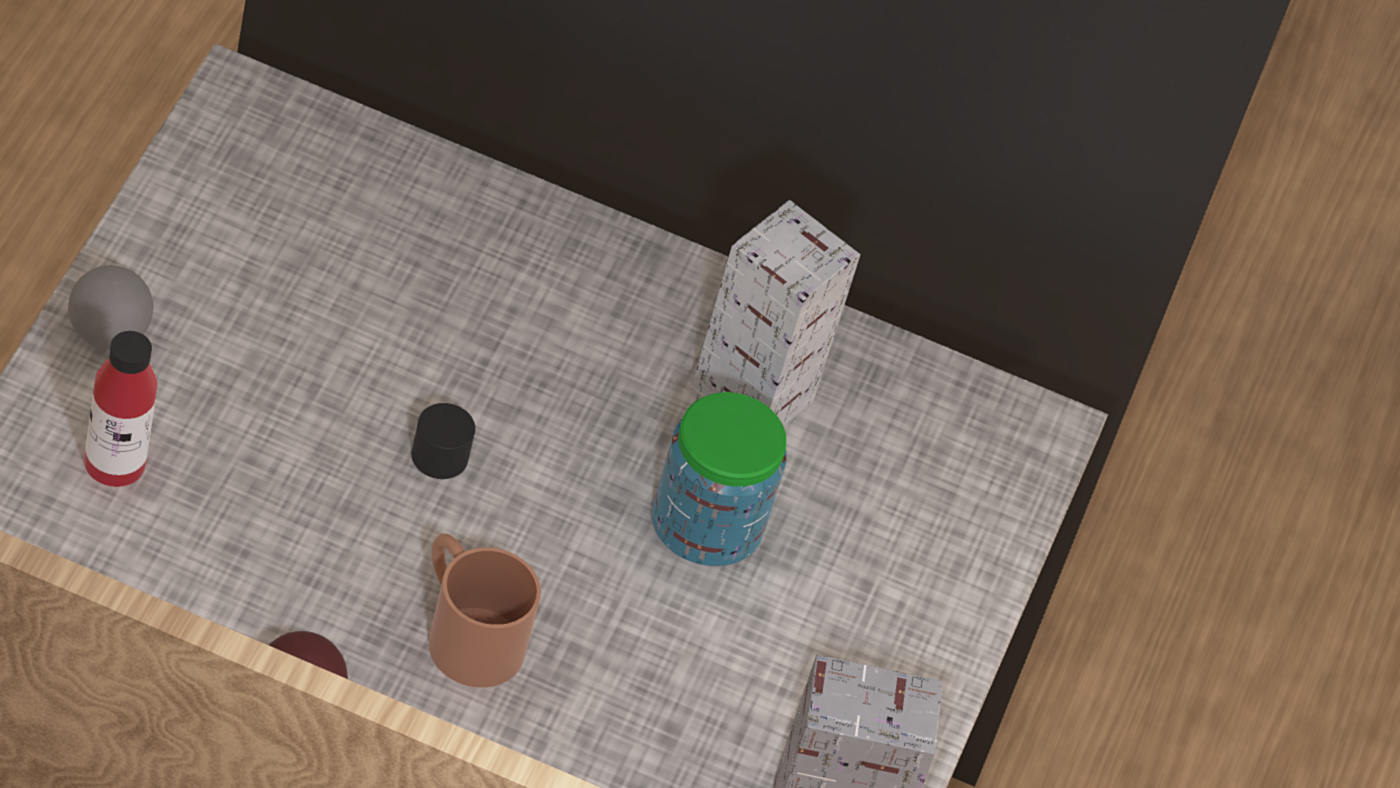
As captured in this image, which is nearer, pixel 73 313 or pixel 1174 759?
pixel 73 313

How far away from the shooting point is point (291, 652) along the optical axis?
11.403ft

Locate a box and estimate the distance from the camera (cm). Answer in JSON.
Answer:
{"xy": [777, 313], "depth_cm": 364.4}

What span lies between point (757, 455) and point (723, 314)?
0.140 m

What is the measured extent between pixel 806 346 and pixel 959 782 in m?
0.819

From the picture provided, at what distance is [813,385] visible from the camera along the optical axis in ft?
12.352

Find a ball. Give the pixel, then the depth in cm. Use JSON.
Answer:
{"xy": [109, 305], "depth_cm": 365.1}

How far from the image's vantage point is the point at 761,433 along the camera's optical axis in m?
3.614

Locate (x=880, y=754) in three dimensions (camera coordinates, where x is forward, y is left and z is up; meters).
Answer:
(3.411, -0.126, -0.253)

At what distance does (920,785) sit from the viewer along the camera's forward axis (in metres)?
3.433

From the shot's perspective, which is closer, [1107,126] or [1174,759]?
[1107,126]

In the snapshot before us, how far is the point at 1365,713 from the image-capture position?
4.527m

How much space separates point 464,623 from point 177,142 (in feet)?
1.791

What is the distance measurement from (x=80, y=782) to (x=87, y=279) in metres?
0.766

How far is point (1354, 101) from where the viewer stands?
197.60 inches

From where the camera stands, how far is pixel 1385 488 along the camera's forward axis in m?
4.701

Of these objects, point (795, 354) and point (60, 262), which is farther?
point (60, 262)

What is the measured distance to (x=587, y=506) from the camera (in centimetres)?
368.8

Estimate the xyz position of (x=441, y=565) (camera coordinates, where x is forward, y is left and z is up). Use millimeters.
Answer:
(3591, 191, -127)
